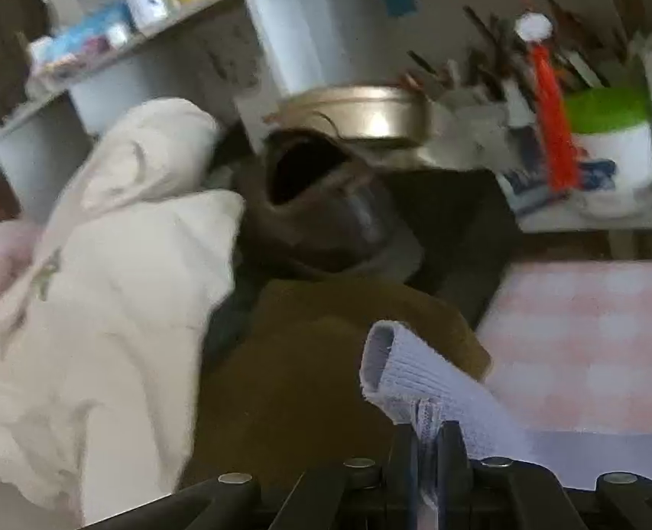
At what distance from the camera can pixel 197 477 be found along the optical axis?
29.8 centimetres

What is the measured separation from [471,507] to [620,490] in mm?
26

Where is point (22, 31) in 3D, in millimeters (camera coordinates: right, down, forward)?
(-767, -568, 1180)

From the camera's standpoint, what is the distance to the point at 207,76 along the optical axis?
94.9 cm

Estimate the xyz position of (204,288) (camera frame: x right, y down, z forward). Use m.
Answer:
(-0.084, 0.015, 0.386)

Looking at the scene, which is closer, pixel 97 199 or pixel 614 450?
pixel 614 450

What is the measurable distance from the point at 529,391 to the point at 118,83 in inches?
30.12

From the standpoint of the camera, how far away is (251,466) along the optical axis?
0.282m

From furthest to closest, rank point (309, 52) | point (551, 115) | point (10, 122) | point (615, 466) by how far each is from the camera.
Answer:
1. point (10, 122)
2. point (309, 52)
3. point (551, 115)
4. point (615, 466)

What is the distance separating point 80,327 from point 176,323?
78mm

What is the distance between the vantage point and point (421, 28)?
693 millimetres

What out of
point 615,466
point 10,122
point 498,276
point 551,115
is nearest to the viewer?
point 615,466

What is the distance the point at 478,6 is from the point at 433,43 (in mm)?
84

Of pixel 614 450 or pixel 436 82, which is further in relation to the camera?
pixel 436 82

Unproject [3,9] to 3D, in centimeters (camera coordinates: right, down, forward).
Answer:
(-84.5, -64.1, 117.9)

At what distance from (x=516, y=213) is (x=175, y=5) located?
1.499 feet

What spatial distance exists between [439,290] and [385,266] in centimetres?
4.0

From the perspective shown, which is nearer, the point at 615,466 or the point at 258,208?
the point at 615,466

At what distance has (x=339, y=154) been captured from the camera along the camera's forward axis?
16.30 inches

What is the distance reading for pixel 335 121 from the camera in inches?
18.62

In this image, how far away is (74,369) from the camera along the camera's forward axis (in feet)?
1.195

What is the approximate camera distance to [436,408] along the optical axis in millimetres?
156

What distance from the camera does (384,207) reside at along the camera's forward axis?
376 millimetres
